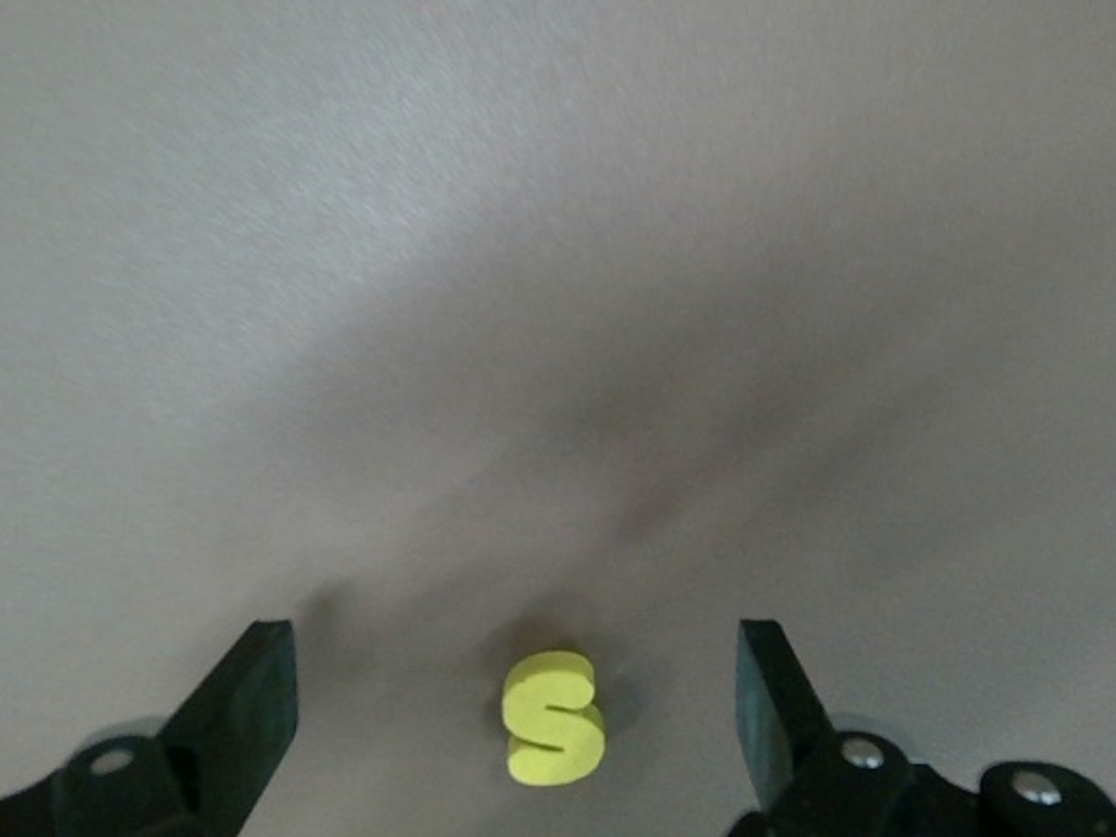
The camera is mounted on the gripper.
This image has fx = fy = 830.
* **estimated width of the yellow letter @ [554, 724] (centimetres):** 1.9
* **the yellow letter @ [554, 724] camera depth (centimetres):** 16.3
